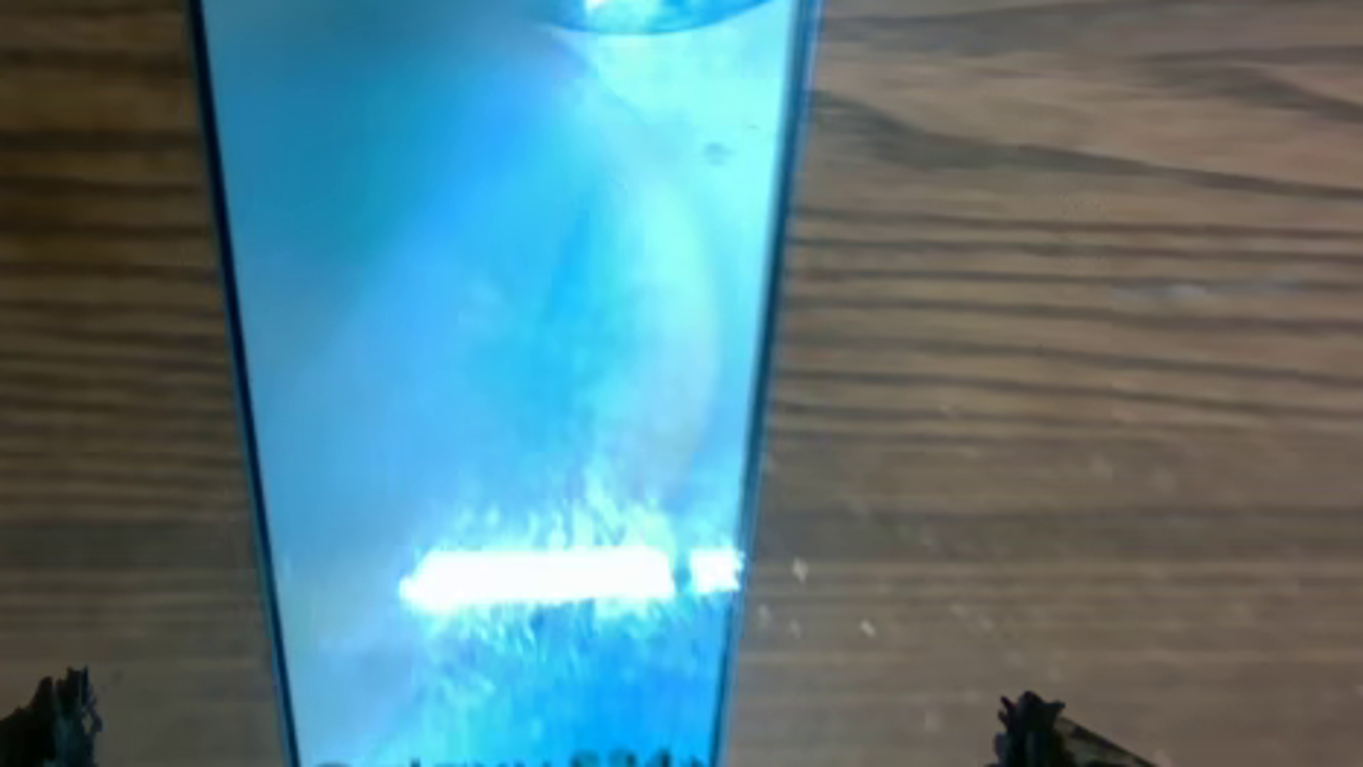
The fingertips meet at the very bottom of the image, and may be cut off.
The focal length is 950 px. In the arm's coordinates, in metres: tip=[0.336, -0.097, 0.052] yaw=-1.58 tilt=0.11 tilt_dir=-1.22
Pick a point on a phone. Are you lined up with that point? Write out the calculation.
Phone: pixel (503, 65)
Going straight down, the gripper lands at: (514, 511)
Gap right in the picture ≈ -0.002 m
Gap up in the picture ≈ 0.062 m
Picture right, in the arm's axes = (cos(yaw), sin(yaw)) = (cos(-1.58), sin(-1.58)) = (-0.009, -1.000)
Picture up, in the arm's axes = (-sin(yaw), cos(yaw)) = (1.000, -0.009)
Move = gap right × picture right + gap up × picture up = -0.002 × (-0.009, -1.000) + 0.062 × (1.000, -0.009) = (0.062, 0.001) m
Target = tip + move = (0.336, -0.097) + (0.062, 0.001) = (0.398, -0.096) m
Length of the move = √(0.062² + 0.001²) = 0.062 m
Lined up (within 0.02 m)? 0.062 ≥ 0.02, so no
